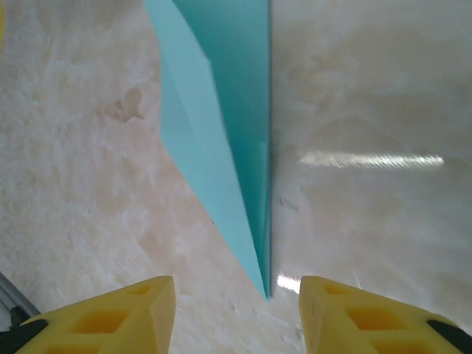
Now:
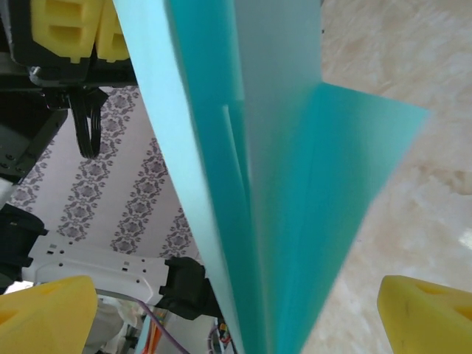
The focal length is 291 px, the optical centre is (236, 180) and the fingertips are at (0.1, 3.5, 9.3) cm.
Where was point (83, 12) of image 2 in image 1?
out of view
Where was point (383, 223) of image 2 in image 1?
[95, 181]
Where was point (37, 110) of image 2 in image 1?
out of view
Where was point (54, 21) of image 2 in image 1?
out of view
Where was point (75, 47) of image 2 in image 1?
out of view
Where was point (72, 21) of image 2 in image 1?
out of view
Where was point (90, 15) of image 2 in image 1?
out of view
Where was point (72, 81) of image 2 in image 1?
out of view
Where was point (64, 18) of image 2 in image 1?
out of view
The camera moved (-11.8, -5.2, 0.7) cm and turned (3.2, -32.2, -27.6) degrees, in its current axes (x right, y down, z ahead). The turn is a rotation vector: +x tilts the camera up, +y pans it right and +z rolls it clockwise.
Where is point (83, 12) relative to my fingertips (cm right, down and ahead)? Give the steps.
Same point in image 1: out of view, so can't triangulate
Depth by eye ≈ 8.7 cm
Right of the camera = (x − centre x) × depth / focal length = (83 − 236) × 8.7 / 291 = -4.6 cm
Down from the camera = (y − centre y) × depth / focal length = (12 − 180) × 8.7 / 291 = -5.0 cm
Offset = (right, down, depth) − fingertips = (-4.6, -5.0, 8.7) − (0.1, 3.5, 9.3) = (-4.7, -8.5, -0.6) cm
Between the fingers? no
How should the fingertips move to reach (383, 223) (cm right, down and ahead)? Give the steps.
Same point in image 1: (95, 181)
Lens distortion: small
Corrected for the turn = (95, 181) rotated by (-3.2, 32.2, 27.6) degrees = (273, 174)
Shift in x = 273 − 383 = -110 px
Pixels from centre = 273 − 236 = 37 px
Depth = (focal length × move right − pixels from centre × move ahead) / shift = (291 × (-11.8) − 37 × 0.7) / (-110) = (-3433.8 − 25.9) / (-110) = -3459.7 / (-110) = 31.5 cm
Right of the camera = (x − centre x) × depth / focal length = (383 − 236) × 31.5 / 291 = 15.9 cm
Down from the camera = (y − centre y) × depth / focal length = (223 − 180) × 31.5 / 291 = 4.7 cm
Offset = (right, down, depth) − fingertips = (15.9, 4.7, 31.5) − (0.1, 3.5, 9.3) = (15.8, 1.2, 22.2) cm
Between the fingers? no
